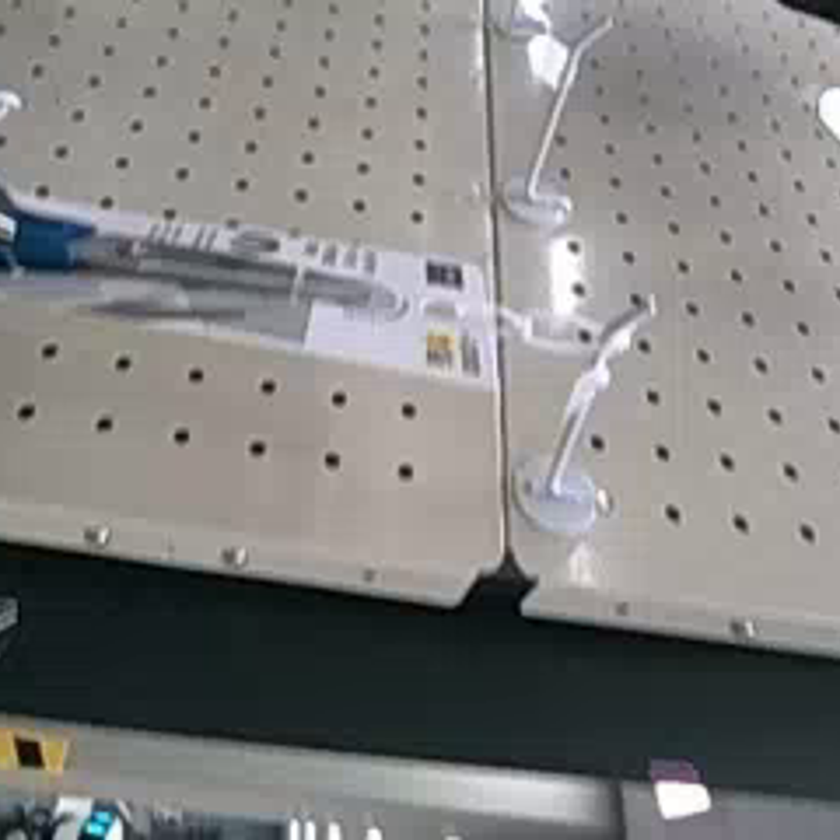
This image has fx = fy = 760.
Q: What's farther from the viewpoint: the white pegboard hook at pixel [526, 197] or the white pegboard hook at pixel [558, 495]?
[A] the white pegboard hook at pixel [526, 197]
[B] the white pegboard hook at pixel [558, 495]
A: A
